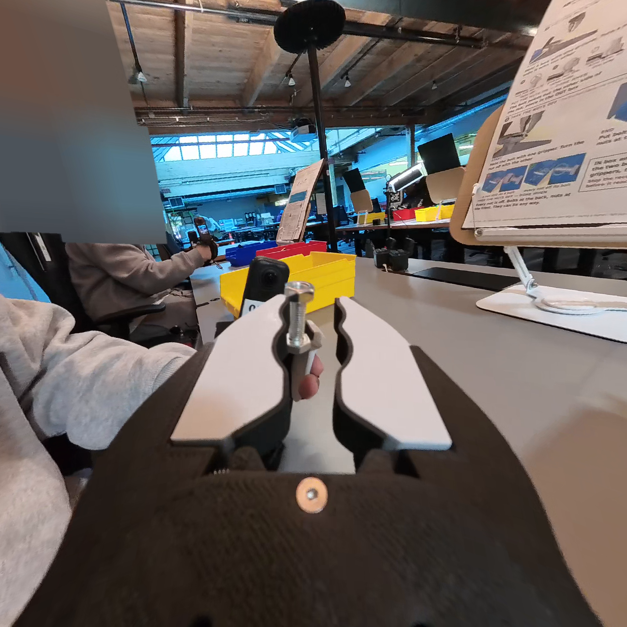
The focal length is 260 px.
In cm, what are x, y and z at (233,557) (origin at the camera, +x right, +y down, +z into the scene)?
(-1.3, 4.0, 4.3)

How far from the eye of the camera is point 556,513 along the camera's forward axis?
0.584 feet

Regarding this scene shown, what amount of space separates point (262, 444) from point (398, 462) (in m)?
0.035

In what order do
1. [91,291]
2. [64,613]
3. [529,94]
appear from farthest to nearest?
[91,291] → [529,94] → [64,613]

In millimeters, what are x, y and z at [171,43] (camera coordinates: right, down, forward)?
(-1961, -3721, 3627)

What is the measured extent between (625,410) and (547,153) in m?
0.347

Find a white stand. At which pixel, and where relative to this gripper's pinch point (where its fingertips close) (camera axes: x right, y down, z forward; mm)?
[549, 308], offset (388, -1, 286)

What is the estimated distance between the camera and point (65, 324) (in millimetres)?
322

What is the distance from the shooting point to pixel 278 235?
5.286 ft

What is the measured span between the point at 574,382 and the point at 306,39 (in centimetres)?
211.5

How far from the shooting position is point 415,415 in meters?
0.071

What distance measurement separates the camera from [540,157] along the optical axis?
382 millimetres

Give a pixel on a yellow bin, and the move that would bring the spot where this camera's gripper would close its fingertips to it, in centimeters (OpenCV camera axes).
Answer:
[322, 275], offset (2.0, -7.8, 44.0)

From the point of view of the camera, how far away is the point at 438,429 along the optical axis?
6.7cm

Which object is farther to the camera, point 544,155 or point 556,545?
point 544,155

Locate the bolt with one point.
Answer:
(297, 317)

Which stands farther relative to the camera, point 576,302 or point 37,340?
point 576,302

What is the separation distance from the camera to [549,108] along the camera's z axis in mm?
383

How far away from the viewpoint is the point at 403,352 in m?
0.093

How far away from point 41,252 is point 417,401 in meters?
0.961
